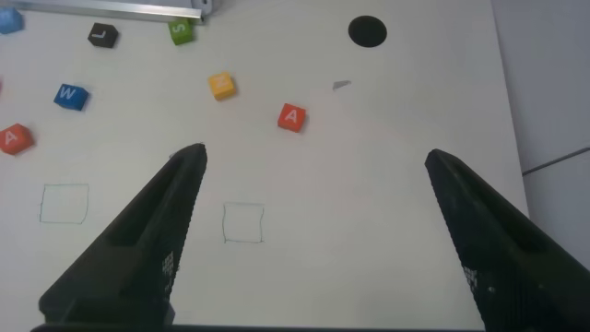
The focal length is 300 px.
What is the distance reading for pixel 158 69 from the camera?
0.433m

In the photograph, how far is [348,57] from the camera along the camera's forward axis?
442 mm

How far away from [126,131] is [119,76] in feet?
0.295

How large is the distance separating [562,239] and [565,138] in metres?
0.120

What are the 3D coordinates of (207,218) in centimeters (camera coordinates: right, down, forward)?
(-10.6, 6.1, 37.4)

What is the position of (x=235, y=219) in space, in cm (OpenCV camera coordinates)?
(-7.1, 6.2, 37.4)

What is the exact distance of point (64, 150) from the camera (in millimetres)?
397

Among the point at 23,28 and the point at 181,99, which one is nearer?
the point at 181,99

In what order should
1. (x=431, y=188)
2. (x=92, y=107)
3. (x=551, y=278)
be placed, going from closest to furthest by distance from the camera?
(x=551, y=278)
(x=431, y=188)
(x=92, y=107)

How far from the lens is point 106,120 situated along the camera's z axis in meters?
0.410

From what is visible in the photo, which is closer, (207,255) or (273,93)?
(207,255)

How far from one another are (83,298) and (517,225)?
114 millimetres

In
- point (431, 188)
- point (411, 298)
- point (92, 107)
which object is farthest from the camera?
point (92, 107)

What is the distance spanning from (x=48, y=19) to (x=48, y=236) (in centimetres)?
33.5

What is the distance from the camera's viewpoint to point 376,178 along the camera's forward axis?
391 mm

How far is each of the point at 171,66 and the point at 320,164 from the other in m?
0.260

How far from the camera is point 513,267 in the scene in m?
0.078

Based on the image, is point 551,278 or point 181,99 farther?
point 181,99

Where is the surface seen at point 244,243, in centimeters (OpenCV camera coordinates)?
(-5.8, 9.1, 36.6)

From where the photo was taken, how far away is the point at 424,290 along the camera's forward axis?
13.87 inches

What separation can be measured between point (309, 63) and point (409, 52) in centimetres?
15.3

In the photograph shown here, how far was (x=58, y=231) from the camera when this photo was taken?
36.8cm

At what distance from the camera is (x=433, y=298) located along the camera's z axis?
0.350 metres
